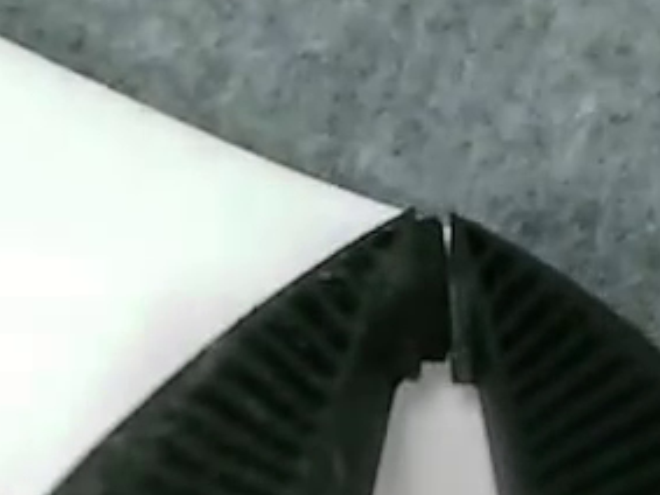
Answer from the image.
1. How far away from the viewer does the surface at (304, 262) sit (cm)? Number only.
12.8
2. So is the surface at (343, 220) further from the camera than 7 cm, would you say?
yep
3. What's the depth of the surface at (509, 12) in this frame (cm)? Number only.
12.4
4. does the surface at (486, 328) sit further than 4.6 cm away from the lens
yep
5. Please determine whether the surface at (171, 227) is closer to the camera than the surface at (248, 405).
nope
6. Depth reading at the surface at (565, 8) (cm)? Number only.
12.4
7. Find the real distance, not the image one, between the surface at (565, 8) and the surface at (343, 220). Answer in cm. Number only.
3.7
